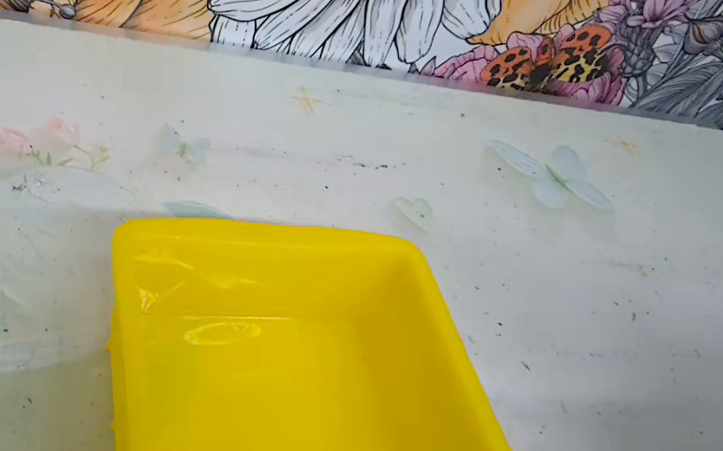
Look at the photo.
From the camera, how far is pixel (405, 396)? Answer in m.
0.352 metres
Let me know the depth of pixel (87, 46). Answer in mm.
459 millimetres
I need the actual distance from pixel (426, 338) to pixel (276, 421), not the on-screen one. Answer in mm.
92 millimetres
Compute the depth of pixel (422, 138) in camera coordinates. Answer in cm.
58.5 centimetres
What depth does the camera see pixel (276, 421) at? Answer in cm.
33.3 centimetres
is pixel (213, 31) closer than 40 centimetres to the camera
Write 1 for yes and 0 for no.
0
